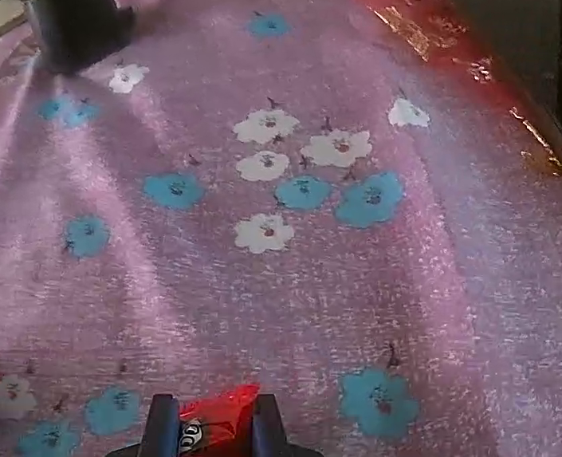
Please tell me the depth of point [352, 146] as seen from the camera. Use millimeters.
Point [352, 146] sits 200 millimeters from the camera.
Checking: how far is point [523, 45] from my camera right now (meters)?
Relative to the camera, point [523, 45] sits at a depth of 0.216 meters.
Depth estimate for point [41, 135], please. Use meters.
Relative to the camera, point [41, 135] sits at a depth of 0.254 meters.
